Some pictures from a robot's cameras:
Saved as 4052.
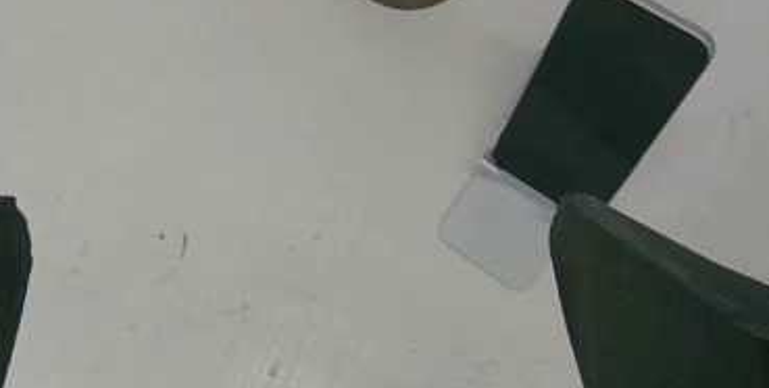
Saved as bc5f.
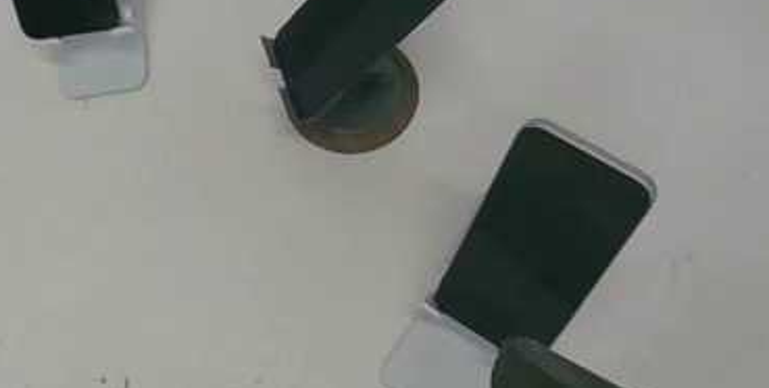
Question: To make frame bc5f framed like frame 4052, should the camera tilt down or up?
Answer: down

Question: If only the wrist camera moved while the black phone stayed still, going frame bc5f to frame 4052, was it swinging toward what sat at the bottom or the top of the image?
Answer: the bottom

